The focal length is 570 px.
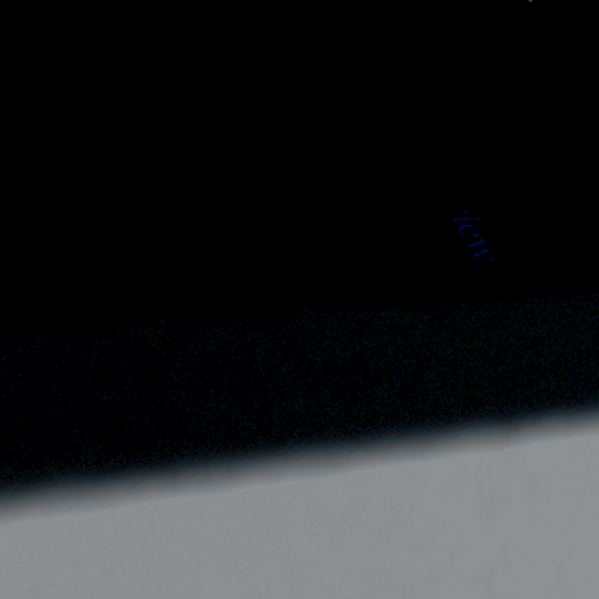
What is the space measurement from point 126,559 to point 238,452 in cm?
43

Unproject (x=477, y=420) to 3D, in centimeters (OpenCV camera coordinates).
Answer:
(59, 42, 193)

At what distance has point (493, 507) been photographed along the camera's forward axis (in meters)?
1.73

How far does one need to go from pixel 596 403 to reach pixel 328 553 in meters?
1.17

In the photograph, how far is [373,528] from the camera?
161cm

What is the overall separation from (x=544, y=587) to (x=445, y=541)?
30 centimetres

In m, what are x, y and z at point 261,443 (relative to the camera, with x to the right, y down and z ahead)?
(-0.12, 0.46, 1.72)

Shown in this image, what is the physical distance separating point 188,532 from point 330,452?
50 centimetres

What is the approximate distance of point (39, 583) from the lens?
1.35 meters

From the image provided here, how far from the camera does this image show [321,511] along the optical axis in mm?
1634

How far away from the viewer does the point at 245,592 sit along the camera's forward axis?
4.72ft

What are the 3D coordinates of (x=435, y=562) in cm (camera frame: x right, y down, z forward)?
(38, 76, 160)

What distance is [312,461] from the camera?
5.63 feet

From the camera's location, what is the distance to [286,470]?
65.9 inches

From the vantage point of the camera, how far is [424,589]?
1.55m

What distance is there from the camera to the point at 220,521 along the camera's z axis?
1.54 metres
